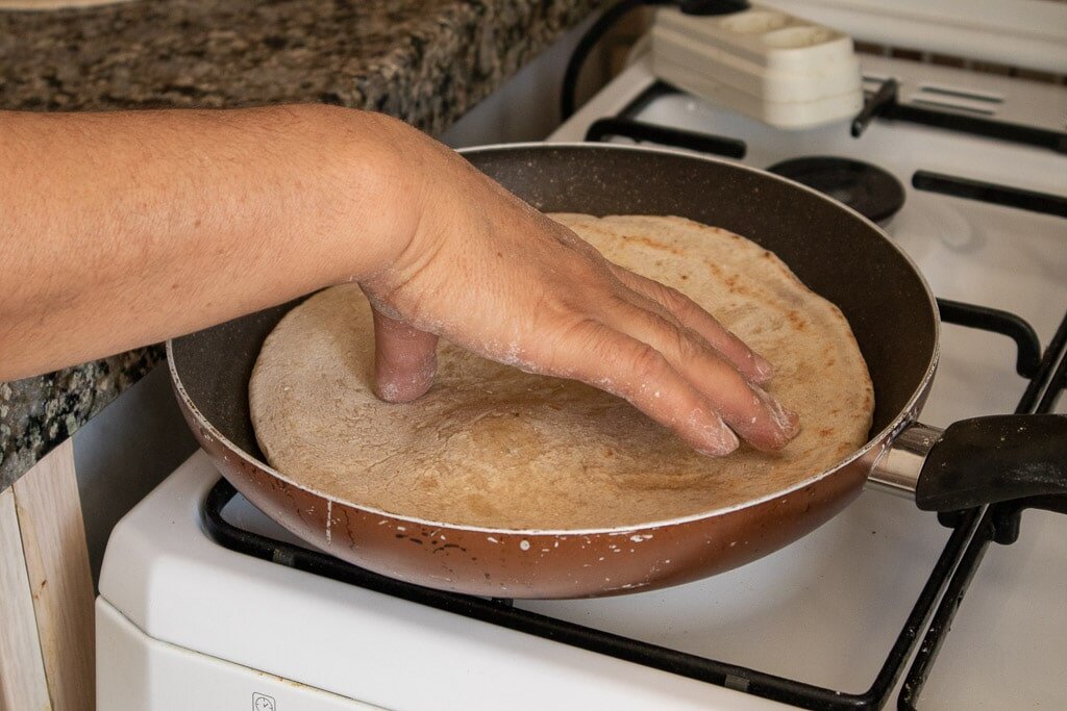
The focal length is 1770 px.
[INFO] est. length of the flatbread dough at (551, 419): 24.1 centimetres
[INFO] length estimate for the burner cap at (848, 183): 6.8 centimetres
[INFO] depth order the flatbread dough at (551, 419) vs the burner cap at (848, 183) - farther: the burner cap
[INFO] max dimension of the pan rim at (647, 525): 25.4 centimetres
[INFO] direct distance the white kitchen appliance at (760, 65)–the burner cap at (848, 183): 8.0 centimetres
